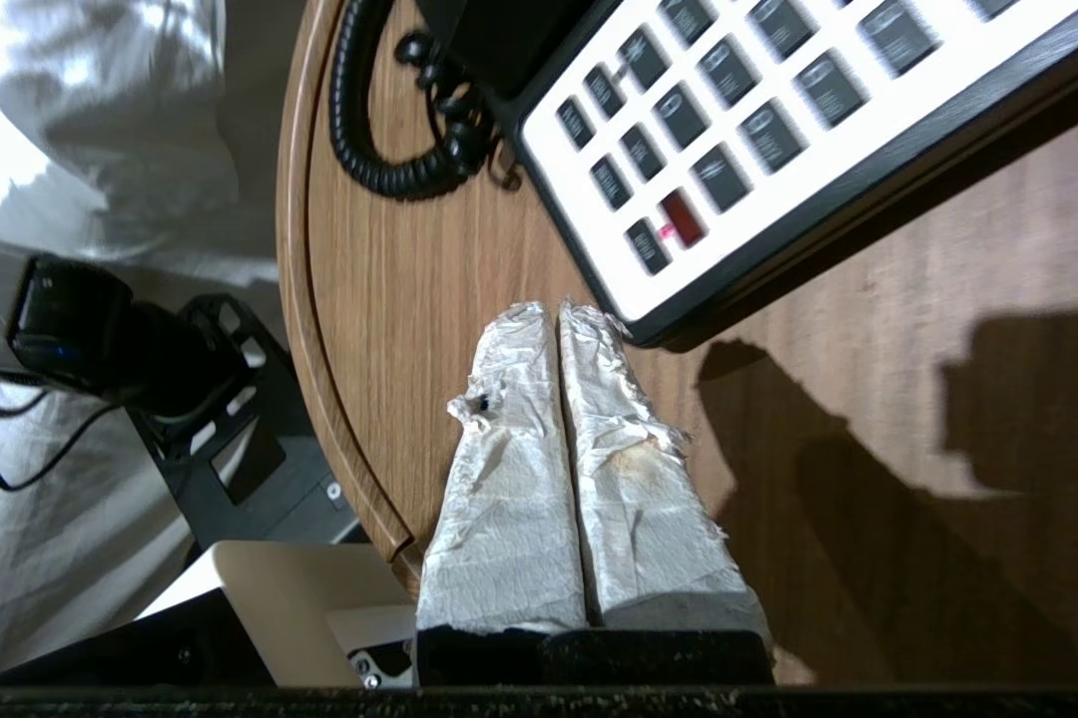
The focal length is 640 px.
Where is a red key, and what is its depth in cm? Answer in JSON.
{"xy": [681, 218], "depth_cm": 16.9}
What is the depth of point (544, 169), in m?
0.199
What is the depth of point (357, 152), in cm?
28.3
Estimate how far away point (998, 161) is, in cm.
15.5
